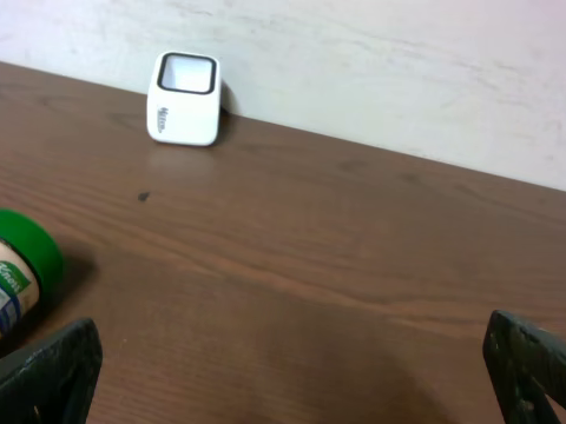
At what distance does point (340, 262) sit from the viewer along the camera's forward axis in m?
0.35

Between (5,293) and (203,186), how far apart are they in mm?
230

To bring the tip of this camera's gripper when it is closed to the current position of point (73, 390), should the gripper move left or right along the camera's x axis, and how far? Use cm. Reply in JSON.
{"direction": "left", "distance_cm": 4.7}

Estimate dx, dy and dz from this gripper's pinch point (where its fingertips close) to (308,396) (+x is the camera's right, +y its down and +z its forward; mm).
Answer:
(16, 83, 148)

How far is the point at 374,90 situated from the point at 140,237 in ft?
1.24

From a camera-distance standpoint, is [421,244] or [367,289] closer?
[367,289]

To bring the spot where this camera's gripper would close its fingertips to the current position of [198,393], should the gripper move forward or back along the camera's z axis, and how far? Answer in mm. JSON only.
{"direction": "forward", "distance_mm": 139}

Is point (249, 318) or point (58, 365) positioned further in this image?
point (249, 318)

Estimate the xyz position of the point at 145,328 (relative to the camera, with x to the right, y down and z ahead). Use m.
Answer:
(-0.096, 0.081, 0.266)

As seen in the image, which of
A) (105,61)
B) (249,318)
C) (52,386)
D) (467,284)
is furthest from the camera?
(105,61)

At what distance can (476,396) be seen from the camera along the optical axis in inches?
10.25

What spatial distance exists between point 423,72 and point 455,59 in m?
0.04

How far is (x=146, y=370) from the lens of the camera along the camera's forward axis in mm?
241

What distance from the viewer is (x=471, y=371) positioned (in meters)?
0.28

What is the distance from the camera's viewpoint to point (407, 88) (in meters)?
0.53

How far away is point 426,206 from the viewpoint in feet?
1.51

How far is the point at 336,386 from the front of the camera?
25.2cm

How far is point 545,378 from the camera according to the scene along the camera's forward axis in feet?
0.24

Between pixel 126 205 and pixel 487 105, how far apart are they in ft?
1.56

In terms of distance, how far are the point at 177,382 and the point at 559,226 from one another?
0.48m

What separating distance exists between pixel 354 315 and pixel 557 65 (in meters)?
0.43

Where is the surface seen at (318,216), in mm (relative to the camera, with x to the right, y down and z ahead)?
(38, 4, 409)

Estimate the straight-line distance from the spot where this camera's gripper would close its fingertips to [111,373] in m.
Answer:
0.19

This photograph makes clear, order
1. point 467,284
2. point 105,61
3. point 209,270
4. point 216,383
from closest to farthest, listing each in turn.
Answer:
point 216,383, point 209,270, point 467,284, point 105,61

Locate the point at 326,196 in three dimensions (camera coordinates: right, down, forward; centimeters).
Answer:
(5.0, -1.8, 44.5)

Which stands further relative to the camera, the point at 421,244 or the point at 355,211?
the point at 355,211

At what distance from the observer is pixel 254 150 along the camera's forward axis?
0.51 meters
